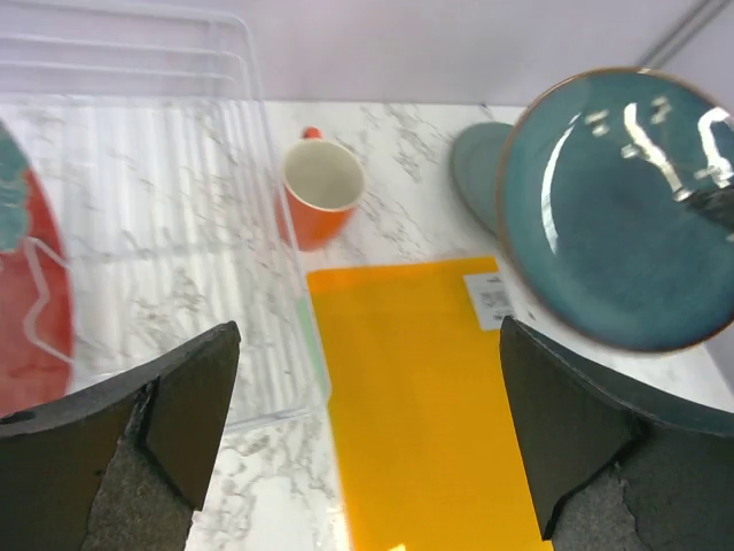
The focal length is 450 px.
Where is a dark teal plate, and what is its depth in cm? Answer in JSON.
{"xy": [615, 211], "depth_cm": 33.9}
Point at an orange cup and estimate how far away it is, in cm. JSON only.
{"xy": [322, 172], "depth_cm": 45.5}
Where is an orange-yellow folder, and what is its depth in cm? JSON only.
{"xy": [434, 481], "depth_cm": 42.2}
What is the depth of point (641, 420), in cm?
7.1
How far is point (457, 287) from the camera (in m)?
0.523
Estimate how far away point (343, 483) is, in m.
0.403
